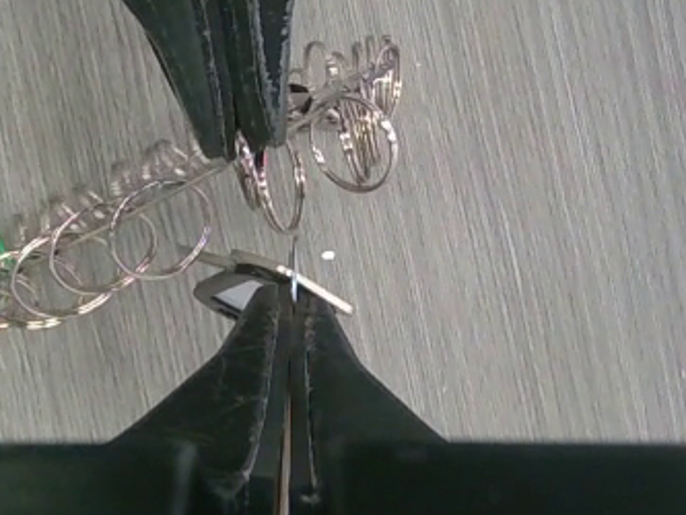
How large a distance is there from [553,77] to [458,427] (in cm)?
17.1

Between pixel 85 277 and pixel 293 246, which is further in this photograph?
pixel 293 246

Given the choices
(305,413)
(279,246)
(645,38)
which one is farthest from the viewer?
(645,38)

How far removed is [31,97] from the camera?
294 mm

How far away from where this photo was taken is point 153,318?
0.31 metres

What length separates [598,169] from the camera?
399 millimetres

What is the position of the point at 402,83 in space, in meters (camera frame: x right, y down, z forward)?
(0.026, -0.077, 0.355)

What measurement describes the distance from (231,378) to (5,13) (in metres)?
0.24

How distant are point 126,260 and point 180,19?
206 millimetres

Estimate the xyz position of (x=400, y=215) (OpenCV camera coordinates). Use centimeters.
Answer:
(2.5, -1.9, 35.6)

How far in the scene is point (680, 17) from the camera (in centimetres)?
42.1

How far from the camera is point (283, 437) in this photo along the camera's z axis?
0.08m

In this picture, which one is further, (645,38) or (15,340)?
(645,38)

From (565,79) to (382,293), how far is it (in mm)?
142

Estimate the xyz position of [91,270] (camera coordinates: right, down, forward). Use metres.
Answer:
(-0.096, 0.005, 0.302)

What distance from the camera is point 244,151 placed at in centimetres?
16.3

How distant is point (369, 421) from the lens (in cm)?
8.6

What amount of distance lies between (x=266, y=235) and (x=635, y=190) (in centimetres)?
19.5

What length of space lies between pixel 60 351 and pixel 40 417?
0.99 inches

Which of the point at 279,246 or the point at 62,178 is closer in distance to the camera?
the point at 62,178

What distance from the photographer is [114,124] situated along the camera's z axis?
30.6cm

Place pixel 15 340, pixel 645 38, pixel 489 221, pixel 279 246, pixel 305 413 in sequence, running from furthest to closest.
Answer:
1. pixel 645 38
2. pixel 489 221
3. pixel 279 246
4. pixel 15 340
5. pixel 305 413

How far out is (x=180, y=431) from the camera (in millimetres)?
82
